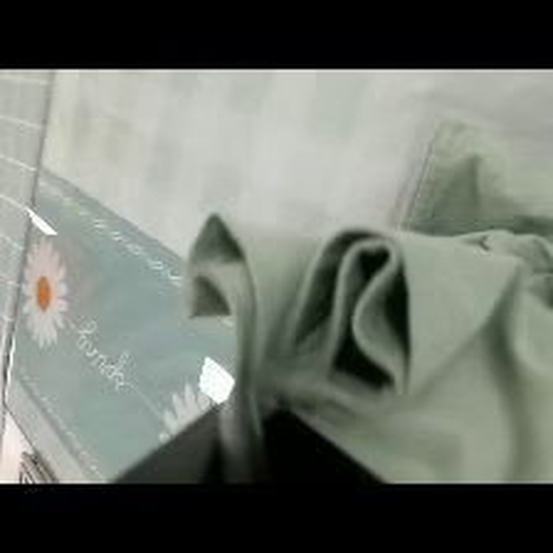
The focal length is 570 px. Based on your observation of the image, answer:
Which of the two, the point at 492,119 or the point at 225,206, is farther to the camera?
the point at 225,206

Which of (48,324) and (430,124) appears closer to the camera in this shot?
(430,124)

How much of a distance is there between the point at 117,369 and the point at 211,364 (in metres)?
0.148

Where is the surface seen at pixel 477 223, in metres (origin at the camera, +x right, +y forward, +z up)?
(0.108, 0.257, 0.038)

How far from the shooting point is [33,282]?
69.0 centimetres

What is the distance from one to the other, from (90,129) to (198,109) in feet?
0.583

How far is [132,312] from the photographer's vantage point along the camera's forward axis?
1.686 feet

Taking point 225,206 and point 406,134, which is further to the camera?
point 225,206

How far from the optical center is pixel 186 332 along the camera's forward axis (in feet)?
1.480

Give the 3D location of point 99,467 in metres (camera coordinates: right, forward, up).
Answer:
(-0.145, 0.584, -0.166)

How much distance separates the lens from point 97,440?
0.584 metres

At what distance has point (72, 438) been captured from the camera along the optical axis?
0.630m

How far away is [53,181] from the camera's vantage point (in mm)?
626

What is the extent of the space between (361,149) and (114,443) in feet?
1.248

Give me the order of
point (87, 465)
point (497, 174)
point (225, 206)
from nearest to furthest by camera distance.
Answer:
1. point (497, 174)
2. point (225, 206)
3. point (87, 465)

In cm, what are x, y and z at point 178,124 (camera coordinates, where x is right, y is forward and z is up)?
(-4.8, 44.1, 14.2)

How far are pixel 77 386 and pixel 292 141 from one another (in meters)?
0.383

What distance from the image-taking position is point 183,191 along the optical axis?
0.441 meters

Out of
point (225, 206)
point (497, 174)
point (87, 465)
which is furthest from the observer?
point (87, 465)

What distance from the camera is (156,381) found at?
19.30 inches

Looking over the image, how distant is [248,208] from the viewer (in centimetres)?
38.6

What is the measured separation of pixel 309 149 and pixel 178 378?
0.714 ft

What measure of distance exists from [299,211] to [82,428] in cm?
38.1
